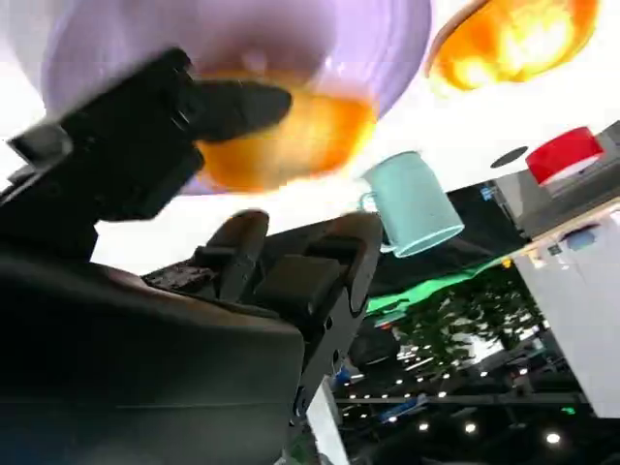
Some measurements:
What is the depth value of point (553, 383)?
4.14 metres
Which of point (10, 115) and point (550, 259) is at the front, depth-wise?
point (10, 115)
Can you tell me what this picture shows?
A black robotic gripper reaches over a white table with a purple dish, shiny orange items, a pale teal mug and a red object, with a dark, light-dotted space in the background.
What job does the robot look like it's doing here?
It seems to be picking up or placing an orange item at a purple dish.
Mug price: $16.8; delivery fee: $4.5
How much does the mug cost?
The mug costs $16.8.
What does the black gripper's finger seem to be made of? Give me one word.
Plastic
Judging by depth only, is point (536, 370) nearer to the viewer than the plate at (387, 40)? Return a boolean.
false
